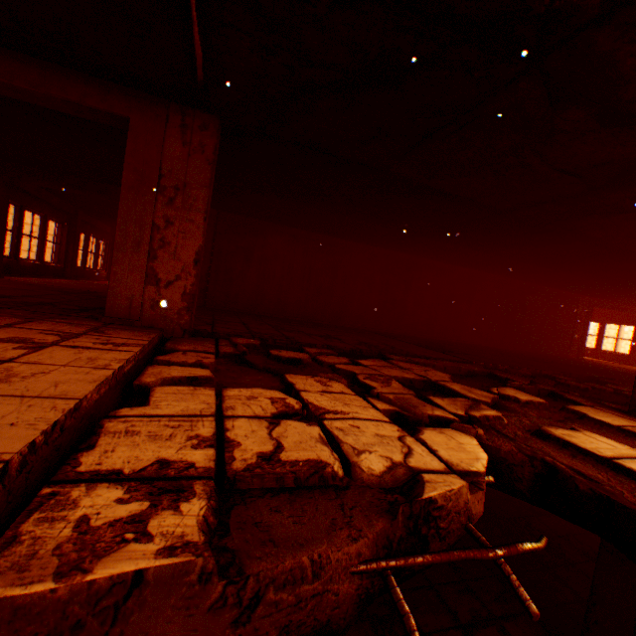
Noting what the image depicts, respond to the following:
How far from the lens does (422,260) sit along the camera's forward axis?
10.7 metres

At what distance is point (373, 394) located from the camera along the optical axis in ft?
8.82

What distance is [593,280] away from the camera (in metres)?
9.95

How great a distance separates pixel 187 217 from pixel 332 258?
20.5 ft

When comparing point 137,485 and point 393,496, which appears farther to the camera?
point 393,496

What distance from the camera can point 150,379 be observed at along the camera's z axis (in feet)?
7.30

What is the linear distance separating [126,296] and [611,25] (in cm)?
483

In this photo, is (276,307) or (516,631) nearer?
(516,631)

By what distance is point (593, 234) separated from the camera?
237 inches

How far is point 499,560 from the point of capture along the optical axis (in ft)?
4.12

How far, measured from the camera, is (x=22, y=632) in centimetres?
68

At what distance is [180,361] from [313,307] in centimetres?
700

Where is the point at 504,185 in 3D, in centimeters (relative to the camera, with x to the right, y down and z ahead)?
(264, -188, 451)

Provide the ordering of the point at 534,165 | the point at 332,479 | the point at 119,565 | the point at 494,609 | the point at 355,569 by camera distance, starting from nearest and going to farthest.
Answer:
1. the point at 119,565
2. the point at 355,569
3. the point at 332,479
4. the point at 534,165
5. the point at 494,609

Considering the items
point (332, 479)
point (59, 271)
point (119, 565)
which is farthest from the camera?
point (59, 271)

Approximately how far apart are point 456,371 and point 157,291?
444 centimetres

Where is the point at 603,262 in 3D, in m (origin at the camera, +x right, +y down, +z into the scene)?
(6.90, -1.33, 7.68)

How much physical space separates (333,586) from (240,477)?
482 millimetres

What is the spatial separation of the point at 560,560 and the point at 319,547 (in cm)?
678

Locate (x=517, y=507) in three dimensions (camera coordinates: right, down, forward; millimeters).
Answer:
(4229, 4018, 6750)

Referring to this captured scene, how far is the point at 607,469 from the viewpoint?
1893 millimetres

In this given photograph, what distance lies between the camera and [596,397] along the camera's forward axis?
15.8ft

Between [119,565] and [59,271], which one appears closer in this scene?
[119,565]
